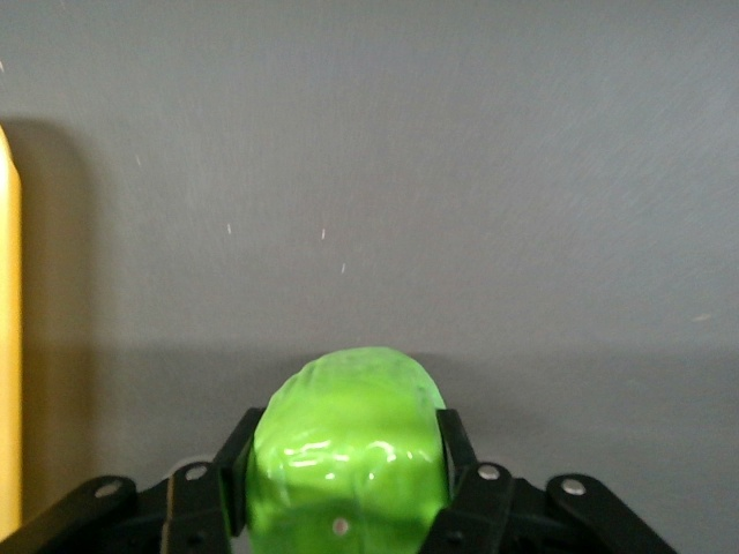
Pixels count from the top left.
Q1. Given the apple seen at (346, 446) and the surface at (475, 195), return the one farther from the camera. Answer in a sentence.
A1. Measured from the camera, the farther of the apple seen at (346, 446) and the surface at (475, 195) is the surface at (475, 195).

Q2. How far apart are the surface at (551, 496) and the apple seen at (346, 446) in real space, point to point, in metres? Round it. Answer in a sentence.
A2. Taking depth into account, the surface at (551, 496) and the apple seen at (346, 446) are 0.05 metres apart.

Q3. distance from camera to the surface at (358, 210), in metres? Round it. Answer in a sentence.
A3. The surface at (358, 210) lies at roughly 0.20 metres from the camera.

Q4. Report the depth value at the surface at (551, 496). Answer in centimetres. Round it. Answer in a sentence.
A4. In camera coordinates, the surface at (551, 496) has a depth of 10 centimetres.

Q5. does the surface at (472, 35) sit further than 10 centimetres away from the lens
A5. Yes

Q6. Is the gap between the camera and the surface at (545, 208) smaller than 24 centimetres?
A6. Yes

